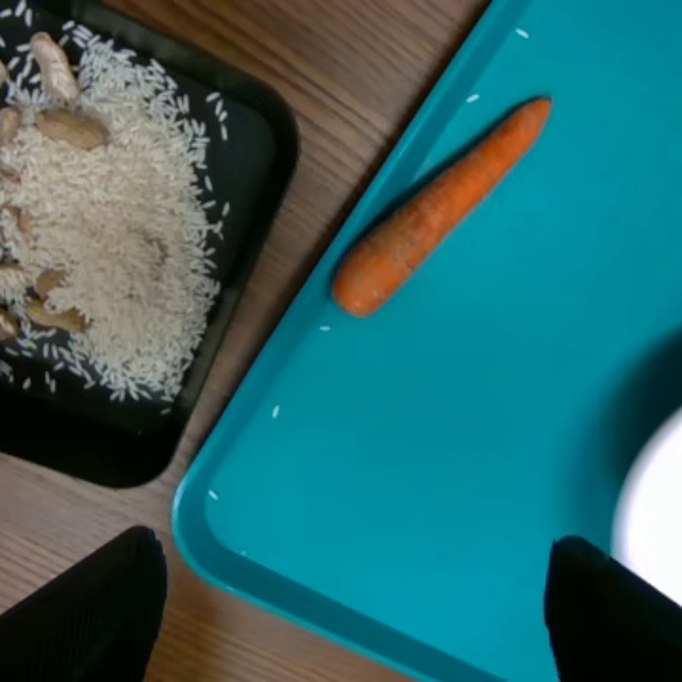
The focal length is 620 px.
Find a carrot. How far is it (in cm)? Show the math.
Position in the image: (391, 249)
Opposite edges: (340, 306), (535, 99)
Span in pixels = √((535 - 340)² + (306 - 99)²) = 284 px
Actual span ≈ 12.6 cm
Distance = focal length × actual span / span in pixels = 620 × 12.6 / 284 = 27.5 cm
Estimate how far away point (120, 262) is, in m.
0.27
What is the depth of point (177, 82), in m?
0.26
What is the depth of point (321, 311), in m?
0.30
